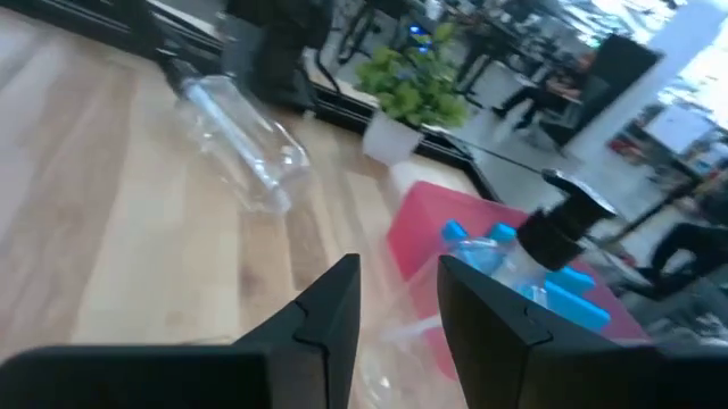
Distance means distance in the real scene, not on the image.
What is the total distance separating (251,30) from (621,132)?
4995 millimetres

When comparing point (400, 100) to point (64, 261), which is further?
point (400, 100)

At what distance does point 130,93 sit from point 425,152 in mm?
426

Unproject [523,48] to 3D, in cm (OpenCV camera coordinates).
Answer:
(190.9, -188.0, 438.3)

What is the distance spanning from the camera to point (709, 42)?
141.95 inches

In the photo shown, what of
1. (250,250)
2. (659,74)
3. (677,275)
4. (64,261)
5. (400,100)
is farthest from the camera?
(659,74)

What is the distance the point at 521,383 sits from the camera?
61mm

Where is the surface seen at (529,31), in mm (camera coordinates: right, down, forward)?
(1942, -2046, 4301)

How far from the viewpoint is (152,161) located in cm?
31.3

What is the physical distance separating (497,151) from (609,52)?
5.585 feet

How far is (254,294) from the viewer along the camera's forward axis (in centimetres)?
27.1

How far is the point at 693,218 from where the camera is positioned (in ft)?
9.286

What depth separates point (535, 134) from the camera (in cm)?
470.1

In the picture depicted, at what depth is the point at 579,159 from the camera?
4573 millimetres

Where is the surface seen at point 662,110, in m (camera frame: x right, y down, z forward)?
(3.235, -1.031, 3.967)

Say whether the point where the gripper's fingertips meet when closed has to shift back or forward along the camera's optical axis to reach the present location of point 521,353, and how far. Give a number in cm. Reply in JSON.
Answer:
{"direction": "back", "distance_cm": 4.9}

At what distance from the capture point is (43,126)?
0.925 ft

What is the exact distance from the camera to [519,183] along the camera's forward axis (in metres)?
3.616

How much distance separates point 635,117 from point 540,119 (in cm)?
97.7

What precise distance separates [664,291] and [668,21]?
2.822 m

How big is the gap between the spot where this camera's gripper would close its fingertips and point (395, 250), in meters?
0.281

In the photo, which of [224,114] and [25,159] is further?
[224,114]

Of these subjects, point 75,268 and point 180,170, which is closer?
point 75,268

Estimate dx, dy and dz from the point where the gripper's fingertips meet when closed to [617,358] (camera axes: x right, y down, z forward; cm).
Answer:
(1.7, -0.2, -6.9)

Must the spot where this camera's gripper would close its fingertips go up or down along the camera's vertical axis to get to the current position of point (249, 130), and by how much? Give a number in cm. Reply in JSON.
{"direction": "up", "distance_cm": 8.4}

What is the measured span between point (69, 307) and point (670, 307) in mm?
3278

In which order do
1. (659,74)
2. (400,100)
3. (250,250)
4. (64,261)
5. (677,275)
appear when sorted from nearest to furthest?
(64,261), (250,250), (400,100), (677,275), (659,74)
